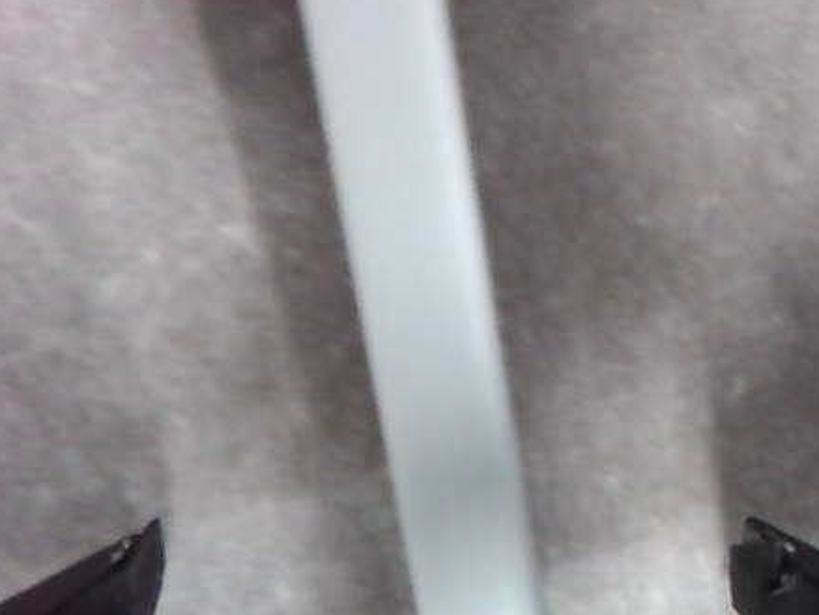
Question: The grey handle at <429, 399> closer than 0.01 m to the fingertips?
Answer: Nope.

